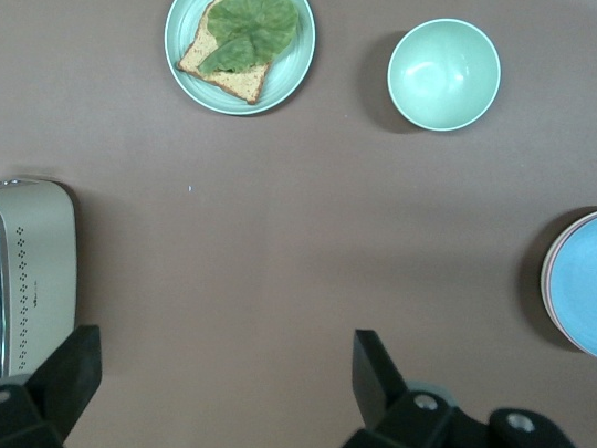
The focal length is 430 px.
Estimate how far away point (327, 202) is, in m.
0.59
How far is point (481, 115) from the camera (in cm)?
57.0
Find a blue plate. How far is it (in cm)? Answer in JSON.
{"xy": [286, 74], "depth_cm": 57.3}
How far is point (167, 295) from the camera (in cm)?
62.0
